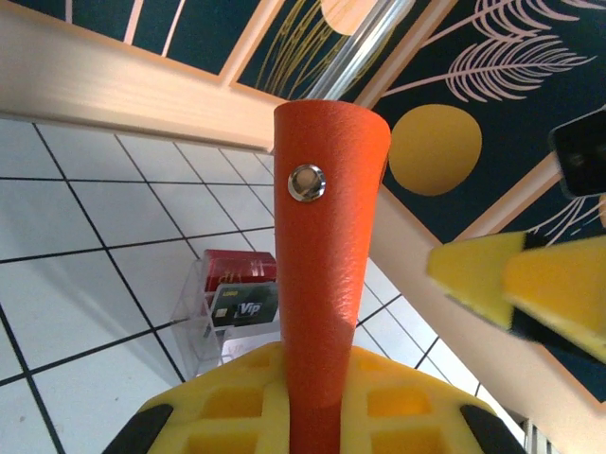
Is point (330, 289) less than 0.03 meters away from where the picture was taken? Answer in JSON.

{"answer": false}

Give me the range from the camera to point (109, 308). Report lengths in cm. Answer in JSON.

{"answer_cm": 32.8}

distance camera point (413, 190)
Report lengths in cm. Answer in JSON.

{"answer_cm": 75.3}

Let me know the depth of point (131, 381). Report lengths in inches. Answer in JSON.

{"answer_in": 11.6}

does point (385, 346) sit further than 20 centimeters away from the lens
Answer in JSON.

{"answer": true}

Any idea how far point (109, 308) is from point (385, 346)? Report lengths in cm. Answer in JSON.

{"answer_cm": 38.6}

